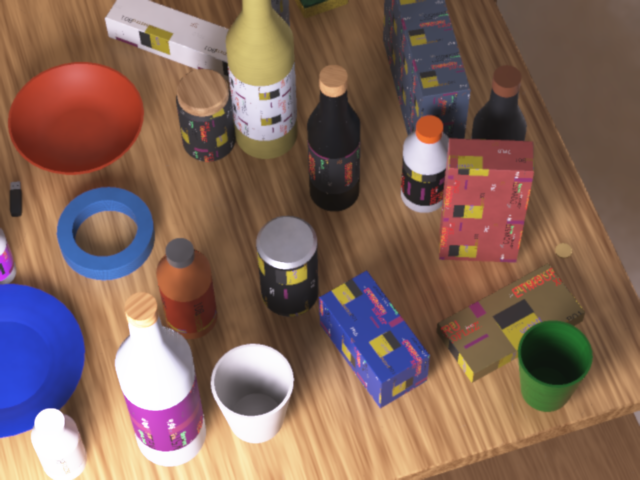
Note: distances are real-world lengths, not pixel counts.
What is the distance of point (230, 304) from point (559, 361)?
0.38 meters

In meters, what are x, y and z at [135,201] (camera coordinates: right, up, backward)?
(-0.216, 0.045, -1.846)

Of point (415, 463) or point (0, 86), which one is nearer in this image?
point (415, 463)

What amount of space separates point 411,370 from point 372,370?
0.146ft

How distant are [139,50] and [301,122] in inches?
9.18

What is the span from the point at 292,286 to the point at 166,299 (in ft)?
0.45

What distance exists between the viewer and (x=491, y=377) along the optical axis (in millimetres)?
1753

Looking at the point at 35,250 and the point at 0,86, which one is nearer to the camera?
the point at 35,250

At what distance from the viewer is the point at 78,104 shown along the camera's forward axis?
1.94 meters

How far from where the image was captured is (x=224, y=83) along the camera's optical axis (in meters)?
1.82

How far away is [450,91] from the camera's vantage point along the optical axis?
1759 millimetres

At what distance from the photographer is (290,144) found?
1900 millimetres

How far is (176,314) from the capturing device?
1.73 meters

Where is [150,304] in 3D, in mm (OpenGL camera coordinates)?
(-158, -60, -1465)

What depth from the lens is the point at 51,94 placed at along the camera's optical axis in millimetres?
1934

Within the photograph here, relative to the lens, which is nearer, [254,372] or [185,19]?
[254,372]

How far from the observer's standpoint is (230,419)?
165.9cm
